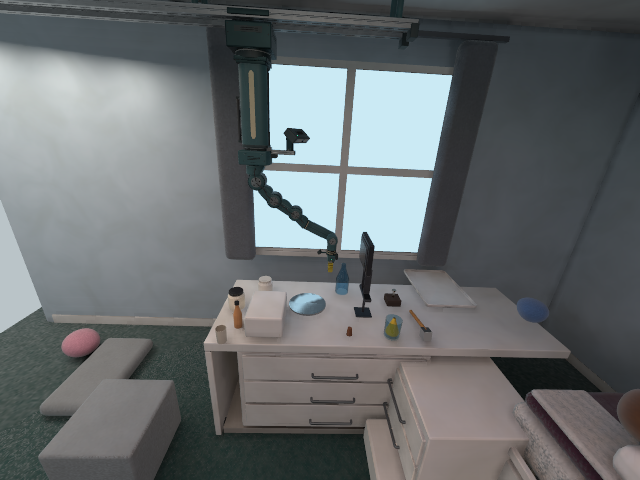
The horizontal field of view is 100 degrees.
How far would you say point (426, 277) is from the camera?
2369mm

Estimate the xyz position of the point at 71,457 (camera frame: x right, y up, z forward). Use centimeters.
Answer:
(-121.8, -106.6, 132.4)

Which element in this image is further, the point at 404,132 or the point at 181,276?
the point at 181,276

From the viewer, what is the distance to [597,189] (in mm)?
2378

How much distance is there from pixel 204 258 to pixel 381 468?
206.9 centimetres

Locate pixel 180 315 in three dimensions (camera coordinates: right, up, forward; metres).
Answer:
(-1.424, -0.770, 2.757)

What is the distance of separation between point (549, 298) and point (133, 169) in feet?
13.505

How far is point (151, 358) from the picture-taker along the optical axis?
237.6 centimetres

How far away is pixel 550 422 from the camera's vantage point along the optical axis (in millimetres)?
1140

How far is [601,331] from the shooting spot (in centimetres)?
231.0

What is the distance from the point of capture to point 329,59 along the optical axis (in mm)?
1976

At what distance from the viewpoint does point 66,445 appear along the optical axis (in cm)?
136.5

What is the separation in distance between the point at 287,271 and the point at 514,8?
2499 mm

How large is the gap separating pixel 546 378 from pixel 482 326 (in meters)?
1.284

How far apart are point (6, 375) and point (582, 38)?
16.687 feet

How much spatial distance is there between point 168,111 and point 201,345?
2038 millimetres

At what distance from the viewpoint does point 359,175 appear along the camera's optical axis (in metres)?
2.199

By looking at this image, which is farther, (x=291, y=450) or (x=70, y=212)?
(x=70, y=212)

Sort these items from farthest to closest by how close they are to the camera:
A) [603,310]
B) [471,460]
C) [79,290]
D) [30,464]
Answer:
[79,290] > [603,310] > [30,464] > [471,460]

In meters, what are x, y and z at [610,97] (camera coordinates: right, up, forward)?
(2.270, 1.114, 2.112)

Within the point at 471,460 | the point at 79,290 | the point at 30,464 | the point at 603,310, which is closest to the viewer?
the point at 471,460

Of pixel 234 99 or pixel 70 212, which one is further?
pixel 70 212

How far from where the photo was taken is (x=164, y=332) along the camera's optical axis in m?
2.683
